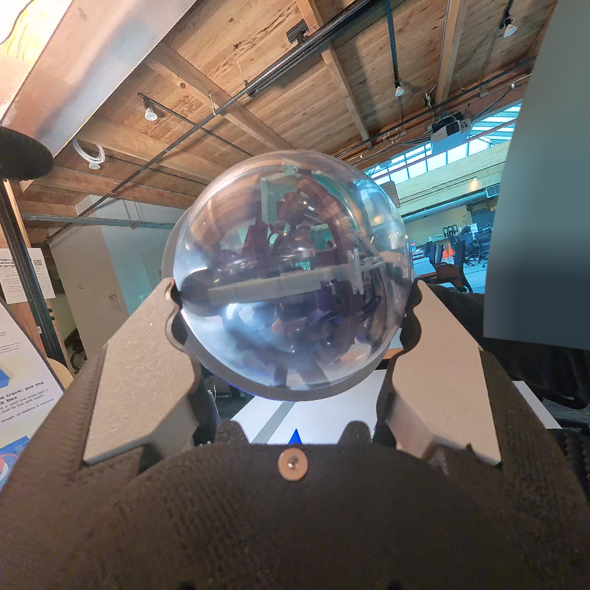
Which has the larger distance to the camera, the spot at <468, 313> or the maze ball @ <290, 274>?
the spot at <468, 313>
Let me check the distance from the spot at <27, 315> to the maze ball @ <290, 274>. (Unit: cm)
~289cm
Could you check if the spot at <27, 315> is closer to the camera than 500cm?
yes
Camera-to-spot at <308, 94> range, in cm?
~335cm
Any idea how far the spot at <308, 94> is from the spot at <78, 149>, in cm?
~285cm
